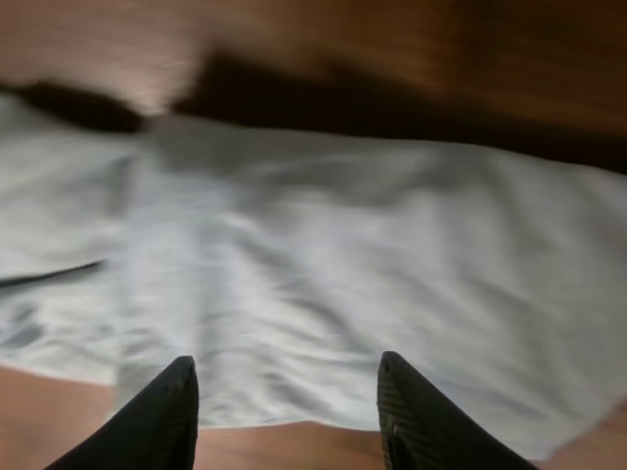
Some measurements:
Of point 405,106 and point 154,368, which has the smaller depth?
Point 405,106.

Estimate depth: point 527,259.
5.6 inches.

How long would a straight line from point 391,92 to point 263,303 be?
3.2 inches.

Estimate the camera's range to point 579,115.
5.6 inches.

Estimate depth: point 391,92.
5.3 inches.

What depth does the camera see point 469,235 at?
5.4 inches.

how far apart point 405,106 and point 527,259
2.5 inches.

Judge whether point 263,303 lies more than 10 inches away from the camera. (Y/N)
N.

